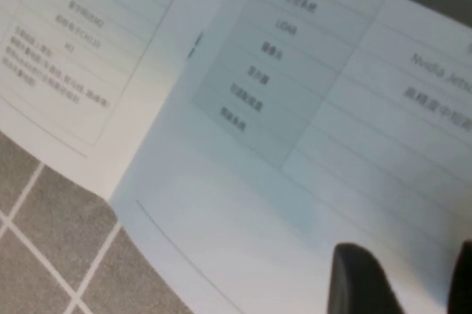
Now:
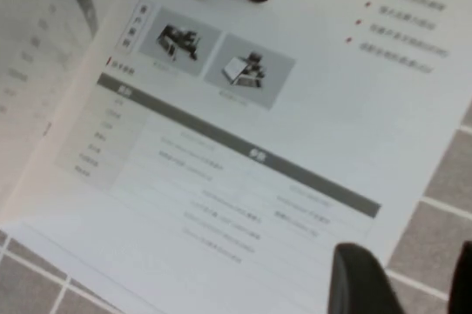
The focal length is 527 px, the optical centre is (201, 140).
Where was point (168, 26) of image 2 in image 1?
out of view
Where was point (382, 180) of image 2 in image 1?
out of view
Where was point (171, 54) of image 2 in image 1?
out of view
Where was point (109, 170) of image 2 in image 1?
[282, 122]
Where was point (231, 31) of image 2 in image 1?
out of view
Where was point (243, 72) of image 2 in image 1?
out of view
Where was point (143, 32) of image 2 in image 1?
out of view
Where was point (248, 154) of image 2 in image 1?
out of view
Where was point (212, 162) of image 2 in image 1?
out of view
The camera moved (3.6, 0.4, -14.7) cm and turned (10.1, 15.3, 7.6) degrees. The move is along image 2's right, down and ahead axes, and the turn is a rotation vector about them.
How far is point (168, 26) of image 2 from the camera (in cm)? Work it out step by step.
In image 1: out of view, so can't triangulate
Depth by eye ≈ 30.3 cm
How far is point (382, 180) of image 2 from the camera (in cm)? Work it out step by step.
In image 1: out of view, so can't triangulate
Depth by eye ≈ 25.9 cm
